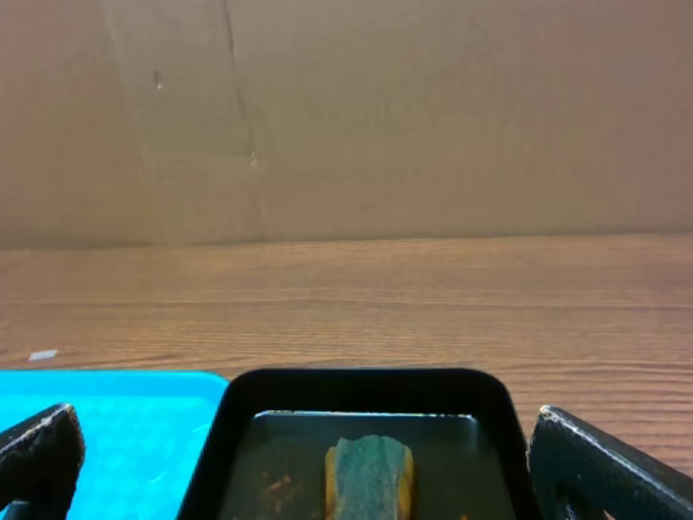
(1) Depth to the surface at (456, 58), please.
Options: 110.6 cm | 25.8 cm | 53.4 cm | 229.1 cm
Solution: 53.4 cm
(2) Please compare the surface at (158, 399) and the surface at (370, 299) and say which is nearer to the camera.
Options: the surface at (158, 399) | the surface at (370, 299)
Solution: the surface at (158, 399)
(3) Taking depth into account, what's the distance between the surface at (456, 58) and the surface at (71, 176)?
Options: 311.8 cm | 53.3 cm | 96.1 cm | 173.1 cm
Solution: 53.3 cm
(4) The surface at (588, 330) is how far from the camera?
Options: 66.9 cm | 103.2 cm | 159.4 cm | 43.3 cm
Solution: 43.3 cm
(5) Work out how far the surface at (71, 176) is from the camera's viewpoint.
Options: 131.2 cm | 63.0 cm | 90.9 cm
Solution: 63.0 cm
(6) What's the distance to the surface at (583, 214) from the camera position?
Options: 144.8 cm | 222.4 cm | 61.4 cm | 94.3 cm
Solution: 61.4 cm
